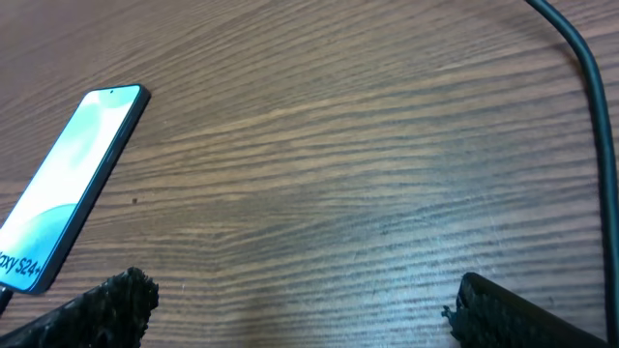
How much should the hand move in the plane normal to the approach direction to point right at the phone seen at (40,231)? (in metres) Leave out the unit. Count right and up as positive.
(-0.176, -0.049)
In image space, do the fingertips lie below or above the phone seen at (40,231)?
below
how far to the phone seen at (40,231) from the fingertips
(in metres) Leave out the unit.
0.206
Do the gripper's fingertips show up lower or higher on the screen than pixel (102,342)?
higher
